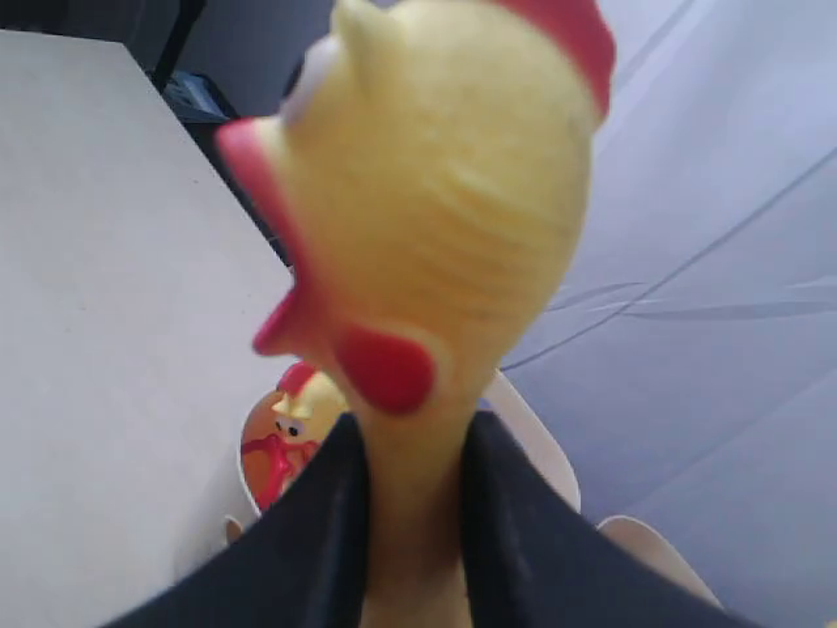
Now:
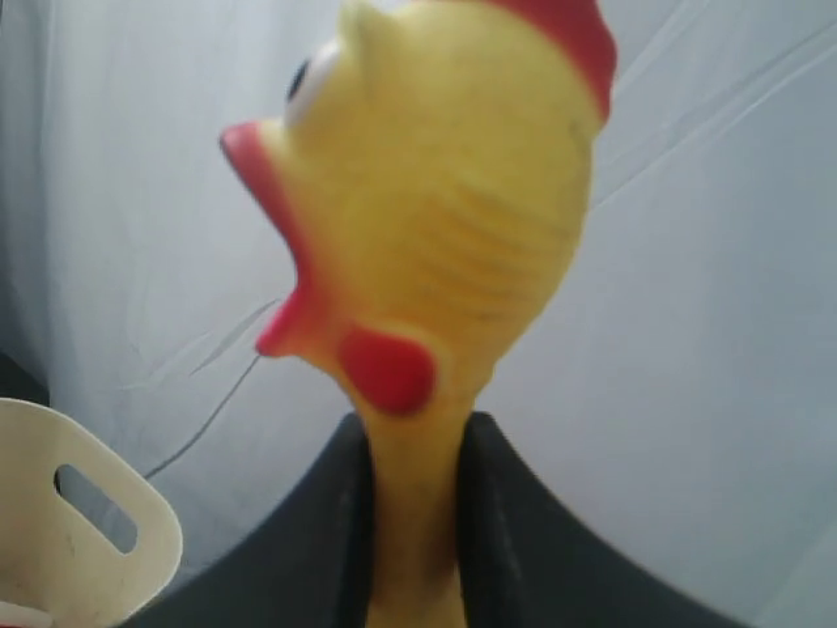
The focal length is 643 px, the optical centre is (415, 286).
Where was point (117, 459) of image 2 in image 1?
[520, 403]
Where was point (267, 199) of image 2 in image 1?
moved
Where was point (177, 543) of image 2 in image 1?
[573, 489]
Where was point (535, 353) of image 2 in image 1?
out of view
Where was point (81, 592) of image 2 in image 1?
hidden
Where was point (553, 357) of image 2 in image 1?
out of view
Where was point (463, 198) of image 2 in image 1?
moved
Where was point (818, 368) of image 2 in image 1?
out of view
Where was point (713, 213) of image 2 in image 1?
out of view
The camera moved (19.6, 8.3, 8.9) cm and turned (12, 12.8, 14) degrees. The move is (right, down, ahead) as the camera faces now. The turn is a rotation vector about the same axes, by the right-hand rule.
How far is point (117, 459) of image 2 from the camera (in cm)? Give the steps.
In image 1: (520, 403)
Lens distortion: small
Corrected for the turn = (520, 403) rotated by (-12, -12.8, -14) degrees = (421, 533)
Shift in x = 421 - 117 = 304 px
Pixels from centre = 421 - 415 = 6 px
Depth = (focal length * move right - pixels from centre * move ahead) / shift = (643 * 19.6 - 6 * 8.9) / 304 = (12602.8 - 53.4) / 304 = 12549.4 / 304 = 41.3 cm
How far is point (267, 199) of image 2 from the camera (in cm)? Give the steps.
In image 1: it moved, so can't triangulate
Depth by eye ≈ 8.9 cm
